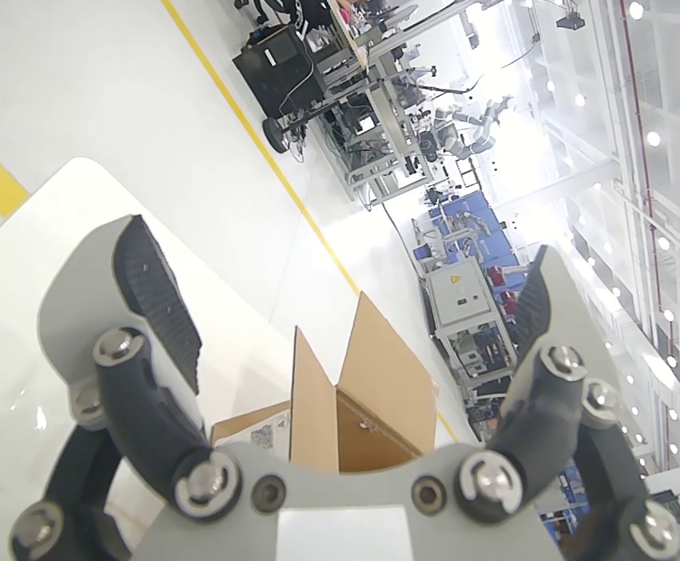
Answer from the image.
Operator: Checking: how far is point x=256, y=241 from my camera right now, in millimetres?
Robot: 2135
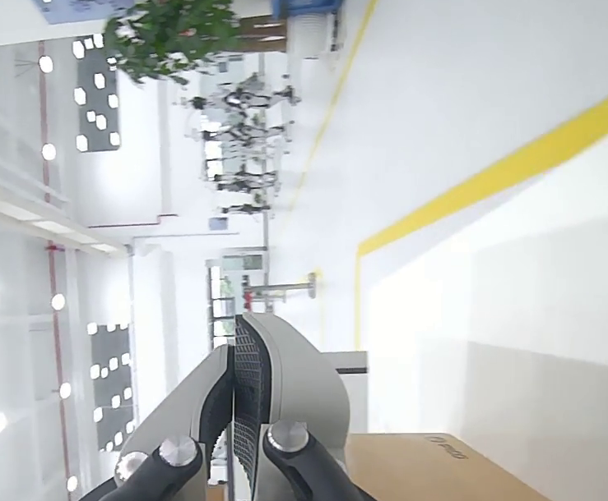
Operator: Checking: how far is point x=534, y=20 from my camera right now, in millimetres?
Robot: 1334
